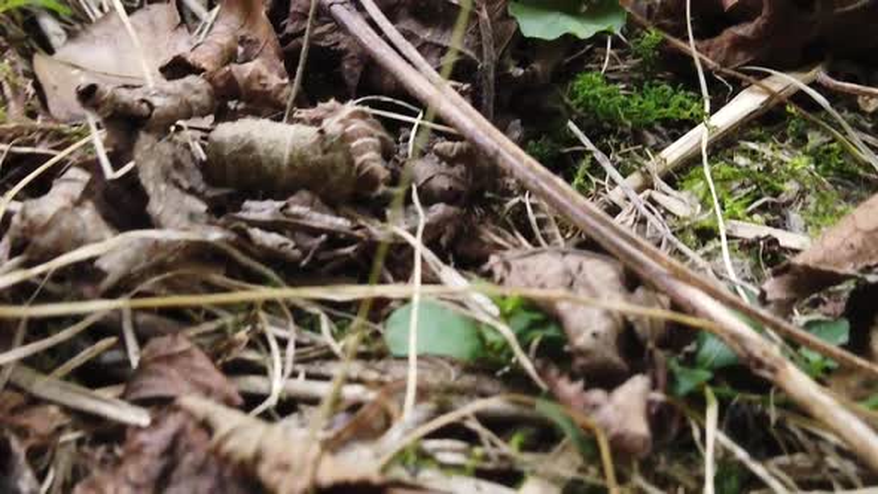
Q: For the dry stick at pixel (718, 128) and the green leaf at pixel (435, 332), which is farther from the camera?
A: the dry stick
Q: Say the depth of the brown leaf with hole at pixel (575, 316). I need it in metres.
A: around 0.275 metres
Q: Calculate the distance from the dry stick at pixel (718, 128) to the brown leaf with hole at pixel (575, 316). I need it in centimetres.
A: around 10.1 centimetres
